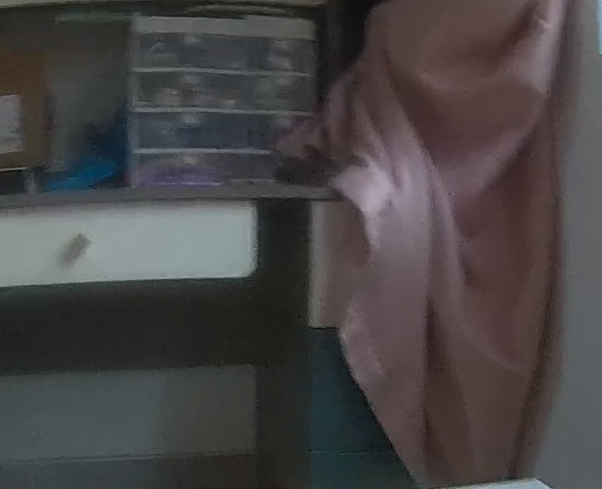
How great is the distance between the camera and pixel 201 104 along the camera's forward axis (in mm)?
1395

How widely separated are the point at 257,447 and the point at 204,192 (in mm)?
797

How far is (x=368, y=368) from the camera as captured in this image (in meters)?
1.127

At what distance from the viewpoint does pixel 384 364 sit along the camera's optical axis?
1.126 metres

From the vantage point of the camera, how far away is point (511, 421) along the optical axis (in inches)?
44.98

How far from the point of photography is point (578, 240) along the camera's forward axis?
106.0 cm

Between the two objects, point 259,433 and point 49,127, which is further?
point 259,433

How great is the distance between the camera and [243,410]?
1673 millimetres

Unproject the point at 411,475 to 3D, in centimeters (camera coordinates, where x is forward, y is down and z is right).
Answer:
(115.9, 41.2, 20.3)

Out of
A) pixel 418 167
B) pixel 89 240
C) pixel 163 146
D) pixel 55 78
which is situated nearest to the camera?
pixel 89 240

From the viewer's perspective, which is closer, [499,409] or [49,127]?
[499,409]

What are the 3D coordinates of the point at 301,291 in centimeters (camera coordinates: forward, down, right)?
(117.4, 8.1, 0.1)

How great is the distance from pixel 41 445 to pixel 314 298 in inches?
35.74

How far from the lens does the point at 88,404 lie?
1.600 meters

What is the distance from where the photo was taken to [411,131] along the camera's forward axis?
1.210m

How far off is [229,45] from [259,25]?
82mm

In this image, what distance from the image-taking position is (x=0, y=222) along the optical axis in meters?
1.017

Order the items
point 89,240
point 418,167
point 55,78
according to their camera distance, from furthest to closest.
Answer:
point 55,78 > point 418,167 > point 89,240

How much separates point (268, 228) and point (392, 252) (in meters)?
0.220

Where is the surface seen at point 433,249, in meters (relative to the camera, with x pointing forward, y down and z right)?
(1.131, 0.005, 0.223)

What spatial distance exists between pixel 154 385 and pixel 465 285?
863mm

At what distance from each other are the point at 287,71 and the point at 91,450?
1.036 metres

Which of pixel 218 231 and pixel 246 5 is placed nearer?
pixel 218 231
